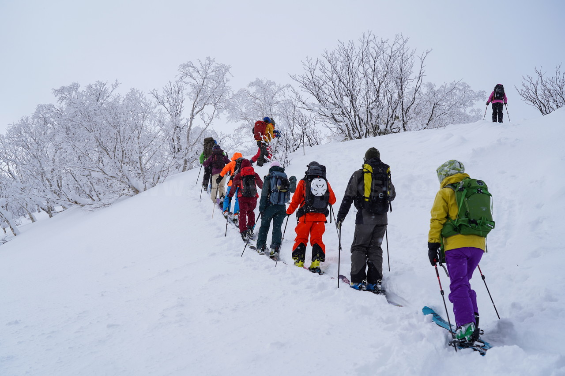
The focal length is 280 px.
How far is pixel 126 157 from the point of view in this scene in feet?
42.4

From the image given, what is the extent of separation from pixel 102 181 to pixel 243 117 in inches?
328

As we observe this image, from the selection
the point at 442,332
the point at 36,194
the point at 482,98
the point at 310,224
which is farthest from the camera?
the point at 482,98

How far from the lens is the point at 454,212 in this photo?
114 inches

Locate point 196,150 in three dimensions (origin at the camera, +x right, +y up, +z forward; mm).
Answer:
(-4831, 2136, 15836)

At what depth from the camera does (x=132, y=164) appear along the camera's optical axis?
13070 millimetres

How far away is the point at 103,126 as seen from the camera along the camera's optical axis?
40.6 ft

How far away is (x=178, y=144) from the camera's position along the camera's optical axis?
15.0m

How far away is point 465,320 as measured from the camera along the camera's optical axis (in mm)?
2641

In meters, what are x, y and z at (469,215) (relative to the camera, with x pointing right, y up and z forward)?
(1.84, -0.27, 2.77)

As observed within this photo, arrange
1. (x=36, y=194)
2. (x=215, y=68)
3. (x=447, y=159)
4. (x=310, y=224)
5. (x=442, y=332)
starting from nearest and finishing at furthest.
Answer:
1. (x=442, y=332)
2. (x=310, y=224)
3. (x=447, y=159)
4. (x=36, y=194)
5. (x=215, y=68)

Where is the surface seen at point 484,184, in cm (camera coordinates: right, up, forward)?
(205, 3, 287)

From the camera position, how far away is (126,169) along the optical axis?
1271 cm

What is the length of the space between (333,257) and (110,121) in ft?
39.3

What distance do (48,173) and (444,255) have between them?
18397 millimetres

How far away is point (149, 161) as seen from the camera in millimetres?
14031

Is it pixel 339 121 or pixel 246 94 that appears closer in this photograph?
pixel 339 121

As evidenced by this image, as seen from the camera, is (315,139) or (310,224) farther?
(315,139)

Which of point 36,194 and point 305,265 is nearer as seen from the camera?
point 305,265

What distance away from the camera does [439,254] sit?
3.12 meters

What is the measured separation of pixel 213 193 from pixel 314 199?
459 cm

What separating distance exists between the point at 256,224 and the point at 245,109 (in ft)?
38.9

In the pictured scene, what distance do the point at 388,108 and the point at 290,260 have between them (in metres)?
11.3
